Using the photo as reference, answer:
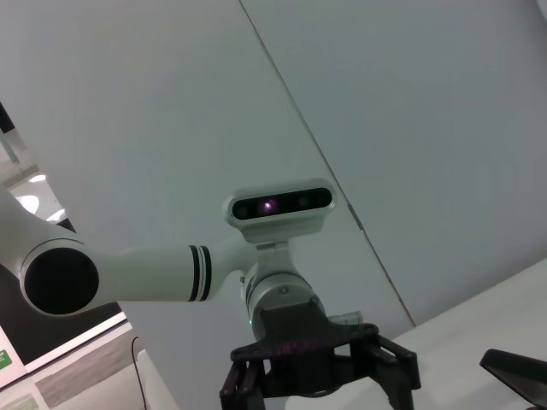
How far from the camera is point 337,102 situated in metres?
0.777

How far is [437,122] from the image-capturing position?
0.786 m

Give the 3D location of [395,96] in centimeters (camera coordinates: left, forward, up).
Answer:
(-17.4, 78.0, 16.4)

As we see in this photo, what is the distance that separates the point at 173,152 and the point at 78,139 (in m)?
0.137

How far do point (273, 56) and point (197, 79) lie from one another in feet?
0.379

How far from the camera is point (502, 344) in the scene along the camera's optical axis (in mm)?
600

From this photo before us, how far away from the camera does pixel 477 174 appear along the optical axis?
0.796 m

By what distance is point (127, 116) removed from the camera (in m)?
0.753

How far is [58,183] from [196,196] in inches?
7.84

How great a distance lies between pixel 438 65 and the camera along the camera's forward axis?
2.543 feet

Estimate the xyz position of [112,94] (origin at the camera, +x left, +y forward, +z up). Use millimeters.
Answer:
(239, 747, 161)

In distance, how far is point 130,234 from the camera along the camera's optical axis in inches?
30.78

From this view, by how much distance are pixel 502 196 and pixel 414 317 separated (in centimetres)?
23.0

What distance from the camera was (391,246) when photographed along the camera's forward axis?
0.802 metres

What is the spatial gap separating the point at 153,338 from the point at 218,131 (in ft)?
1.071

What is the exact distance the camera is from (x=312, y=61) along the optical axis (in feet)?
2.513

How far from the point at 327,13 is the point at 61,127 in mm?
419

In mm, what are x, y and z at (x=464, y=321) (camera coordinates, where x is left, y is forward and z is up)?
(-251, 708, -157)
